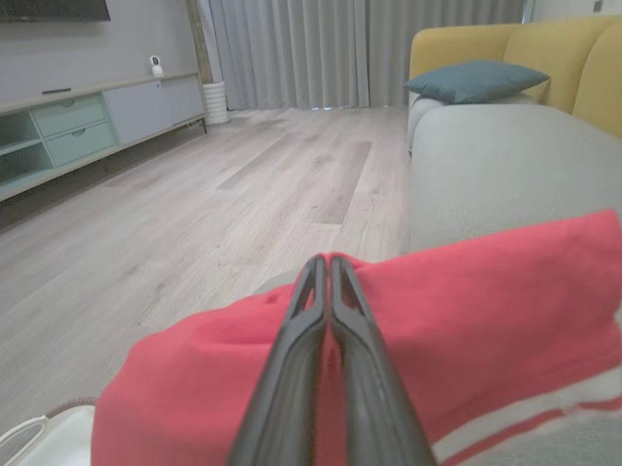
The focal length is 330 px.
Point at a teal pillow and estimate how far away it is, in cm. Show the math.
Pixel: (474, 82)
Endpoints: (405, 84), (548, 79)
Size in pixels = √((548 - 405)² + (84 - 79)²) = 143 px
True size ≈ 64.8 cm
Distance = focal length × true size / size in pixels = 330 × 64.8 / 143 = 149.5 cm
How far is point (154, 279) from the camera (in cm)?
105.6
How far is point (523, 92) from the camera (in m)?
1.683
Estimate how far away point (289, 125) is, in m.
2.954
